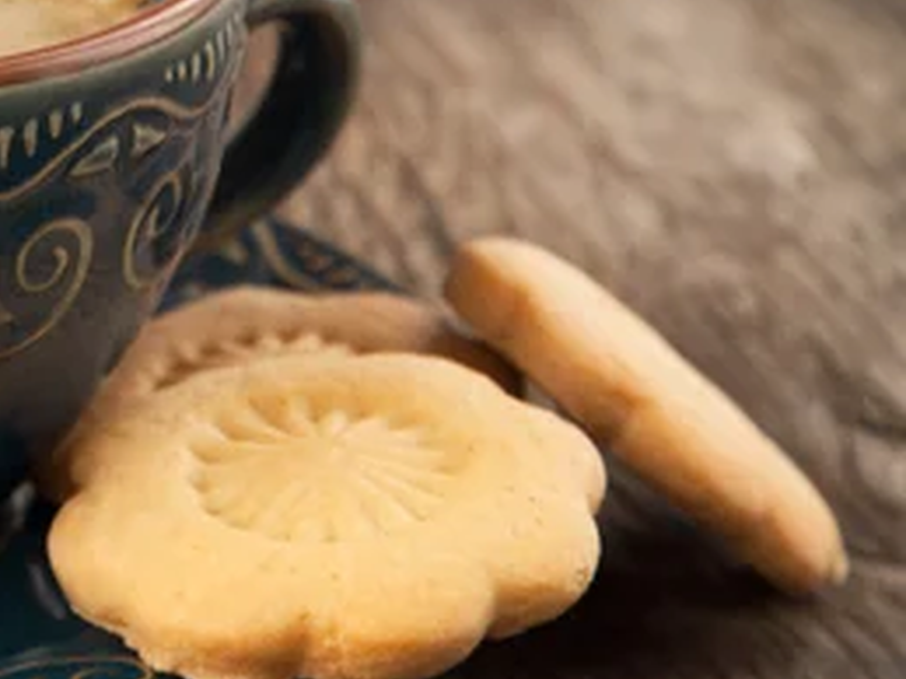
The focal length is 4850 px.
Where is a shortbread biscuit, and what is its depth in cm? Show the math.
Location: (330, 519)
Opposite edges: (50, 547), (603, 491)
Span in pixels = sqrt((603 - 50)^2 + (547 - 491)^2) = 556 px
Actual span ≈ 5.7 cm
Depth = focal length * actual span / span in pixels = 4850 * 5.7 / 556 = 49.7 cm
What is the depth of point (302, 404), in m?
0.517
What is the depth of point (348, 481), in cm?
49.6
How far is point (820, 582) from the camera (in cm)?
53.2
